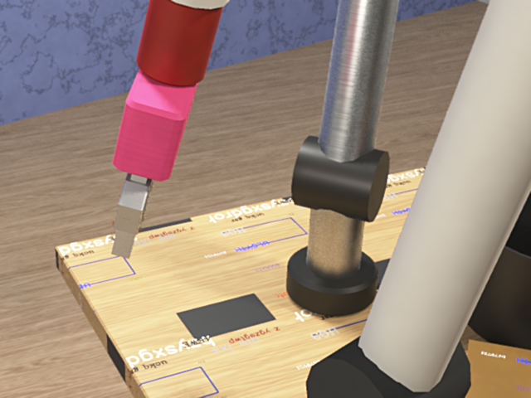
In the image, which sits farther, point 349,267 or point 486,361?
point 349,267

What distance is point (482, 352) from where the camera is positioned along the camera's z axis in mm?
959

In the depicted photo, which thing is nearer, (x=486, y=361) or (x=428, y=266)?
(x=428, y=266)

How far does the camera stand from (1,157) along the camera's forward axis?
9.745ft

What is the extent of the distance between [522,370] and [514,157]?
0.446m

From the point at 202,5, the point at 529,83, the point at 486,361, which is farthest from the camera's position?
the point at 486,361

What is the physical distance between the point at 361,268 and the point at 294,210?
7.61 inches

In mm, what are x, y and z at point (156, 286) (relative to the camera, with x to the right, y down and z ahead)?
(-118, 94, 1087)

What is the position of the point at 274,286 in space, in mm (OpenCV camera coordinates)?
(9, 95, 1097)

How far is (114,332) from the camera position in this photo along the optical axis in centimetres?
101.2

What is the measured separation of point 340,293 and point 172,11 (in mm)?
405

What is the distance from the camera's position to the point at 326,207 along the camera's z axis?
39.71 inches

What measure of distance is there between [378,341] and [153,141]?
230mm

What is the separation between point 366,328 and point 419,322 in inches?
2.12

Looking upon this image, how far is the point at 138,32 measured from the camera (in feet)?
11.002

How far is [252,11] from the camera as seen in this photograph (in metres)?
3.639

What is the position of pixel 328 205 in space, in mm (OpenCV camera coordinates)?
(63, 6, 1003)

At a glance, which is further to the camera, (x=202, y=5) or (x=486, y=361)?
(x=486, y=361)

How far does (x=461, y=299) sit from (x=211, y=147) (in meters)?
2.499

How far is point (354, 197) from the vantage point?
3.232ft

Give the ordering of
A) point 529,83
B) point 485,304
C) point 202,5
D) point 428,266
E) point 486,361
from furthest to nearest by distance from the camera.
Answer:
point 485,304 > point 486,361 > point 202,5 > point 428,266 > point 529,83

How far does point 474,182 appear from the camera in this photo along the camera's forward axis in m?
0.560

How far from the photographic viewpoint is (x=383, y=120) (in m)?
3.315
